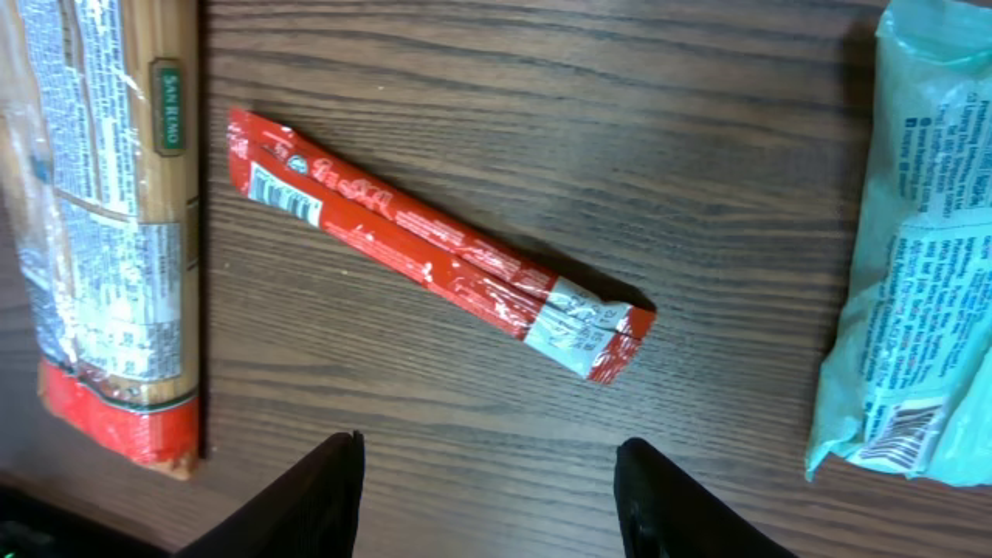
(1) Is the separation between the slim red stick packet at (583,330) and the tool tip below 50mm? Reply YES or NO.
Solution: NO
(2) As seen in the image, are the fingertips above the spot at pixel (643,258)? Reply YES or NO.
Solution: NO
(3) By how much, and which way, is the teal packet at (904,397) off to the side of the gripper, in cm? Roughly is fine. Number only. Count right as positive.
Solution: +10
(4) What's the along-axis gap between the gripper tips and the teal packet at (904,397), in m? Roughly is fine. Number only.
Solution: 0.03
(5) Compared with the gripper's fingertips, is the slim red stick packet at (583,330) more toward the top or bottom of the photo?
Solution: top
